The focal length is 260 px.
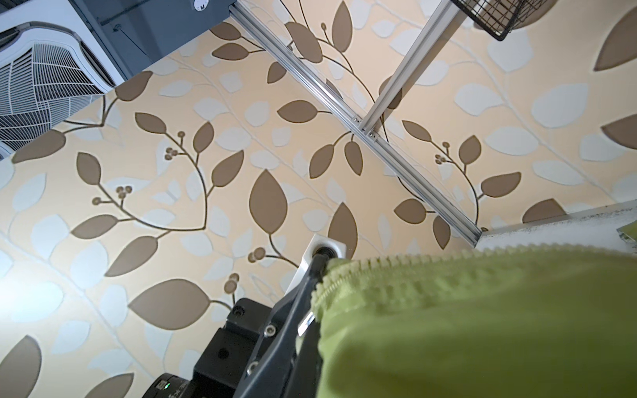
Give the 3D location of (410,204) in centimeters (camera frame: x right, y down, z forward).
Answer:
(26.6, 1.2, 75.0)

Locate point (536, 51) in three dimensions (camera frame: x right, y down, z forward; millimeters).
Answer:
(321, -204, 370)

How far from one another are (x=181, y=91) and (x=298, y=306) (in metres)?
0.739

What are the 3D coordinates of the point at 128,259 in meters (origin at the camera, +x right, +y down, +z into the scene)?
(-0.406, 0.120, 0.577)

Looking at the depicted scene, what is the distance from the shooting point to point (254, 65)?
757 mm

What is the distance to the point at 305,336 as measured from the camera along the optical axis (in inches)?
3.39

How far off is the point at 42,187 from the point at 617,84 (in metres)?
1.032

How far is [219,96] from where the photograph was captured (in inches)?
27.95

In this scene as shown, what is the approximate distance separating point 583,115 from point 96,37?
234.9 centimetres

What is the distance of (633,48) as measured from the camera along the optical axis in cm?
30.8

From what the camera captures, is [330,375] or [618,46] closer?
[330,375]

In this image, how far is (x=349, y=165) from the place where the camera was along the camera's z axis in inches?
29.16

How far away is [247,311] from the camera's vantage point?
177 millimetres

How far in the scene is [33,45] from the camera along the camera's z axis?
4.685 ft

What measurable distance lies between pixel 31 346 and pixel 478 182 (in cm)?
96.9

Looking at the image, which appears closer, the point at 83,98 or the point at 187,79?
the point at 187,79

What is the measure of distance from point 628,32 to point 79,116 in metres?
0.994

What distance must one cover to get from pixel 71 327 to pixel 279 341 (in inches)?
25.21

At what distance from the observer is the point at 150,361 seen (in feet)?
1.782

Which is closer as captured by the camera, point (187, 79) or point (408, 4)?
point (408, 4)

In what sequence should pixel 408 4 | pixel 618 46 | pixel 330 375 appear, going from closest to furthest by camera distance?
pixel 330 375 → pixel 618 46 → pixel 408 4

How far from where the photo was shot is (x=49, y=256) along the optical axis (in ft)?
1.805

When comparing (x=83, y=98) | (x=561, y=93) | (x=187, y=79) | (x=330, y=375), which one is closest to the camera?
(x=330, y=375)
